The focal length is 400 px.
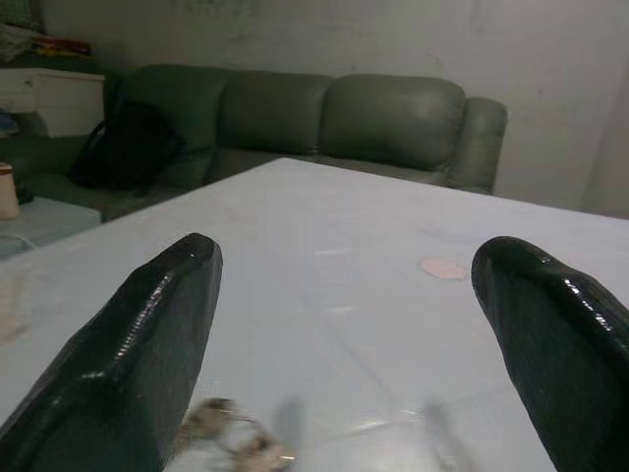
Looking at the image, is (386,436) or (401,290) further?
(401,290)

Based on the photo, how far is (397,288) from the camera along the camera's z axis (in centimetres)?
37.8

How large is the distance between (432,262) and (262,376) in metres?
0.260

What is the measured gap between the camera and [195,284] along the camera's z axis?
0.081 metres

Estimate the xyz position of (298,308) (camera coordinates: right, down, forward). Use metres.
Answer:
(-0.012, 0.065, 0.333)

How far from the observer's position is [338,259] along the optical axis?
42.9 cm

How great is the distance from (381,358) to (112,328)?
244mm

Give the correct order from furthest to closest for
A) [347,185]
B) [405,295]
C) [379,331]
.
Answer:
[347,185] > [405,295] > [379,331]

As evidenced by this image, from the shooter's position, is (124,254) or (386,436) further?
(124,254)

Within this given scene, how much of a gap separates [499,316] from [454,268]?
36.1 centimetres

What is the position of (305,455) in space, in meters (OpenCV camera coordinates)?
(-0.003, 0.114, 0.200)

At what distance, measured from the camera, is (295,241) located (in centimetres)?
46.5

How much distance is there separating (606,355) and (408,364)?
0.229 metres

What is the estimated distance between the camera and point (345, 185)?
81.1 centimetres

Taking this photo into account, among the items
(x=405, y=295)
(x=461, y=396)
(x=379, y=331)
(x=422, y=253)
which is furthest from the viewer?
(x=422, y=253)

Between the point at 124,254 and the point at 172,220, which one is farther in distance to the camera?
the point at 172,220

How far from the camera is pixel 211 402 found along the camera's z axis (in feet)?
0.735

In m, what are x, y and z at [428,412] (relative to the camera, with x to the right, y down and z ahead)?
(0.069, 0.108, 0.235)

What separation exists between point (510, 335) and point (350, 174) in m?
0.790

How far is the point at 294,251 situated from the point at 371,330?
6.08 inches

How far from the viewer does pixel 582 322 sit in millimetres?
65

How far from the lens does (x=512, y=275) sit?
3.30 inches

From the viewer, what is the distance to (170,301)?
7.0 centimetres
